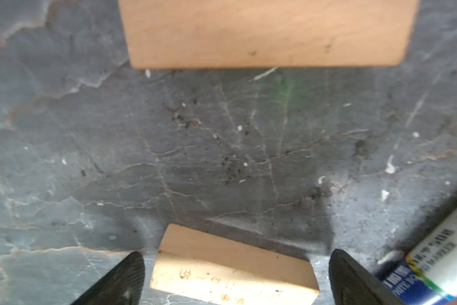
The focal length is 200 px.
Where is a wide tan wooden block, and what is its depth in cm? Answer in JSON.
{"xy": [267, 25], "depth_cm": 5.0}
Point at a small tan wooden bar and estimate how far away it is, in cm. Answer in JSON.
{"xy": [234, 278], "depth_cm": 8.9}
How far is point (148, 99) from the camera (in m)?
0.07
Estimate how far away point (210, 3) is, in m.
0.05
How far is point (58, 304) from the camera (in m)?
0.12
